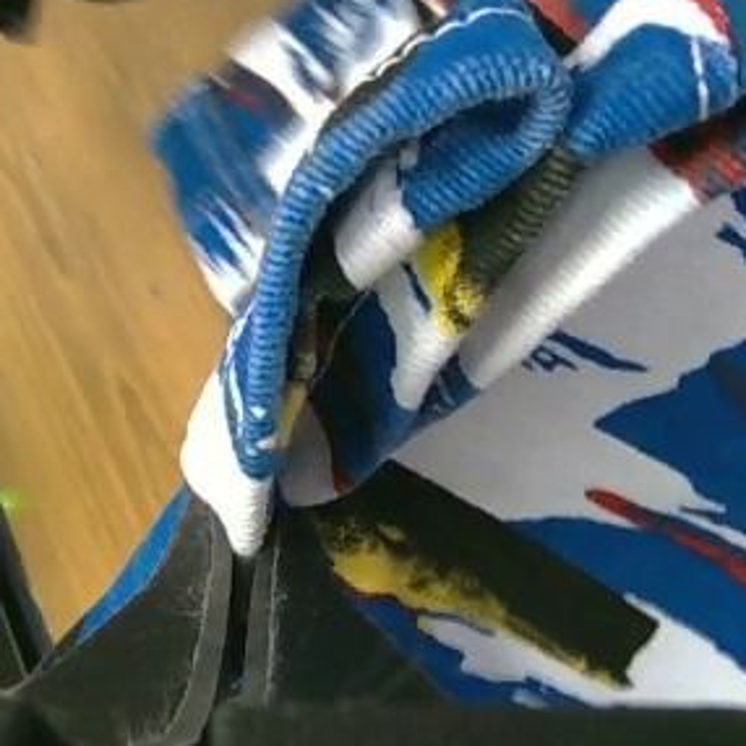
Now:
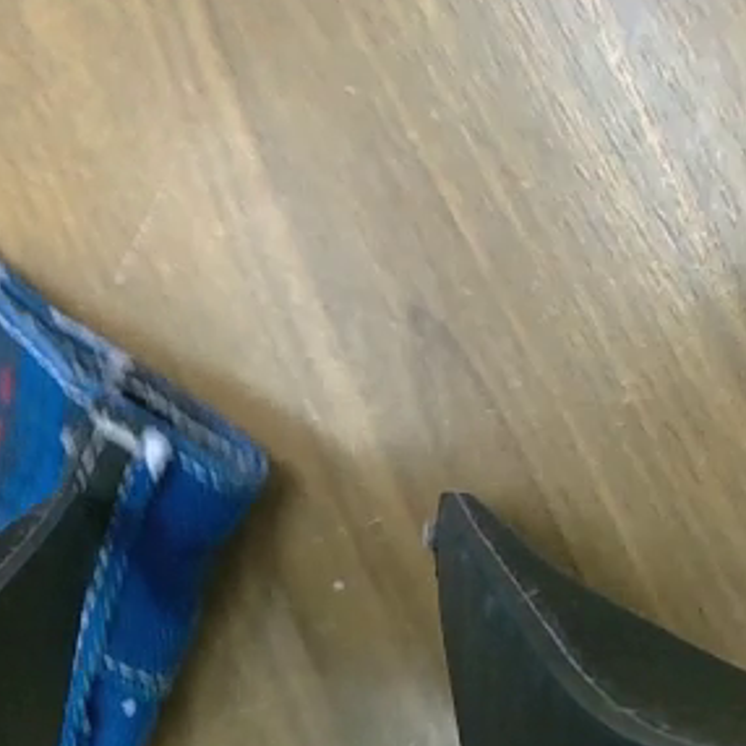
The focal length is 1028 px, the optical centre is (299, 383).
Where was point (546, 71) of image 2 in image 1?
out of view
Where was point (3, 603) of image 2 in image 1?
on the gripper
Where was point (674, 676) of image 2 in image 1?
on the gripper
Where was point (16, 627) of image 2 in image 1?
on the gripper
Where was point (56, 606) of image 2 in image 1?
on the gripper
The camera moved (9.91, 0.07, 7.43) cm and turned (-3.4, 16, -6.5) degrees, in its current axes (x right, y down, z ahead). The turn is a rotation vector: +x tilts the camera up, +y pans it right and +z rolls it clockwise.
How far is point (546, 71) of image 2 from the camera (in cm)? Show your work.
In image 1: out of view, so can't triangulate
Depth: about 14.9 cm
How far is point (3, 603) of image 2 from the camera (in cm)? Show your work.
In image 1: it moves with the camera, so can't triangulate
Depth: about 10.9 cm
